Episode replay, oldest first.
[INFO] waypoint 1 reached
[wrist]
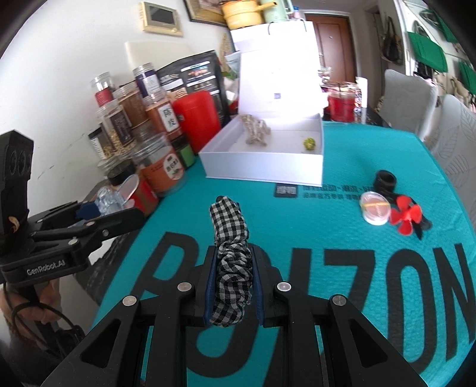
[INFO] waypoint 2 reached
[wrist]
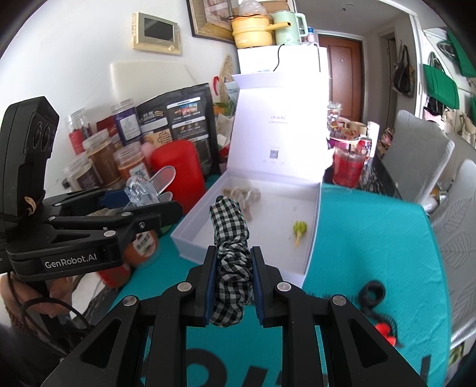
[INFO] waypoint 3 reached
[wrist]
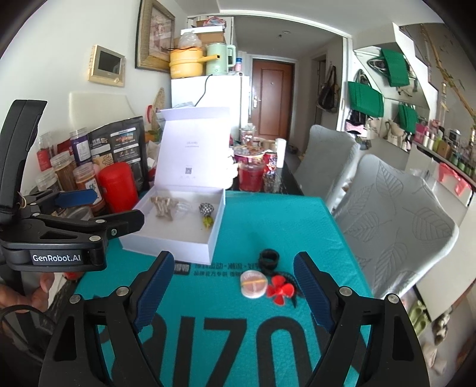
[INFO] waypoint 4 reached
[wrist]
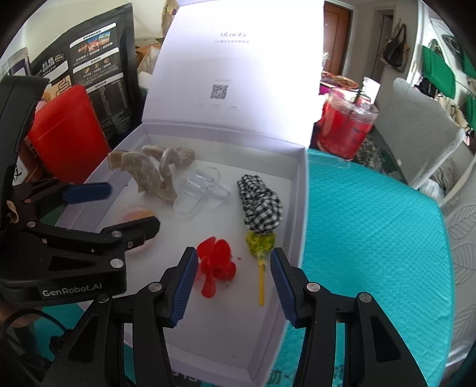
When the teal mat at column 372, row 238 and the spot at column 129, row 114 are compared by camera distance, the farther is the spot at column 129, row 114.
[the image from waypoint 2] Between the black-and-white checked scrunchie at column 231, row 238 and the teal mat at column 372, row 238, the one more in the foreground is the black-and-white checked scrunchie.
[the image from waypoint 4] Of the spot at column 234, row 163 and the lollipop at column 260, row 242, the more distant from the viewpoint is the spot at column 234, row 163.
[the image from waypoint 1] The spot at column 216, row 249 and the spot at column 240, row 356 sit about 12 centimetres from each other.
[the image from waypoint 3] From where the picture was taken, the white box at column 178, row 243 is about 33 centimetres away.
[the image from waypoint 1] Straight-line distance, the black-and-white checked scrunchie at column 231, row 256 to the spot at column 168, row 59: 73 centimetres.
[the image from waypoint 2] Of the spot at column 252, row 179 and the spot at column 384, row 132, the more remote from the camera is the spot at column 384, row 132.
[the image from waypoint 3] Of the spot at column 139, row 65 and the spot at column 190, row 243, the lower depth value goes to the spot at column 190, row 243.
